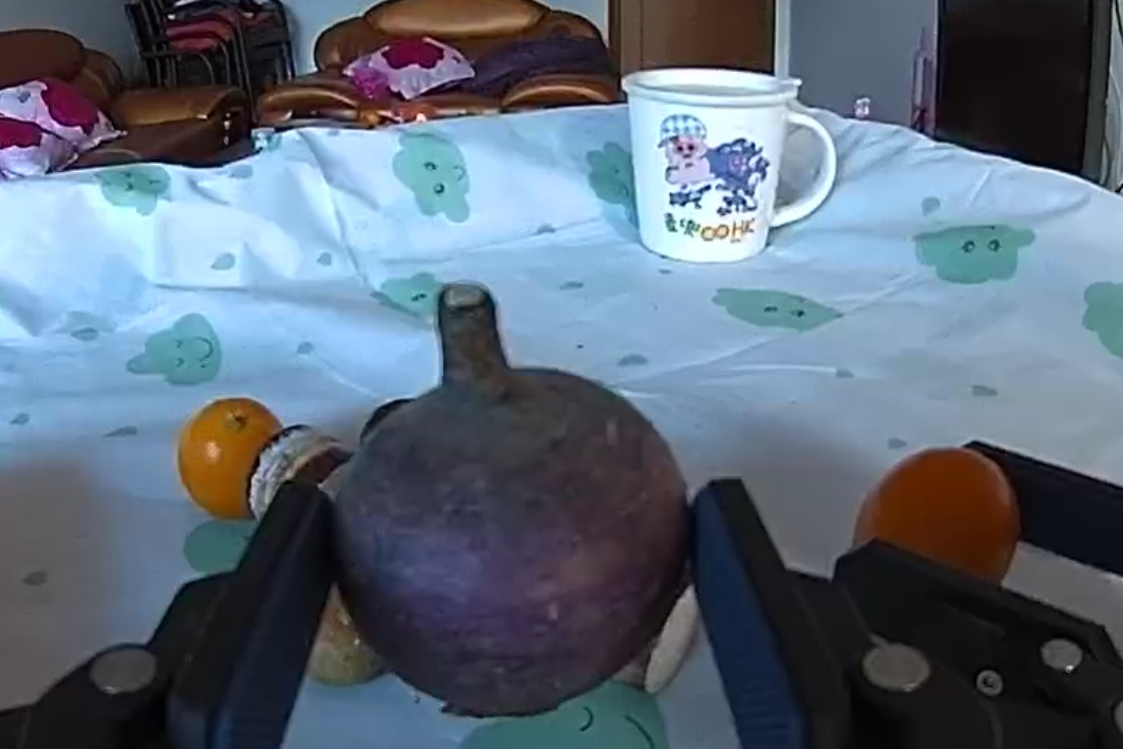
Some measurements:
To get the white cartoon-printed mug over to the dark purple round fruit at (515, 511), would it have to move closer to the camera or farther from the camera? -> Closer
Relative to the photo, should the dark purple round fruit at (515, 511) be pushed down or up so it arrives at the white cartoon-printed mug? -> Up
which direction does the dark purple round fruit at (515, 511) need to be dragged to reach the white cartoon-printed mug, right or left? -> Right
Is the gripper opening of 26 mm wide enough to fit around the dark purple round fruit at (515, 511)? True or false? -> False
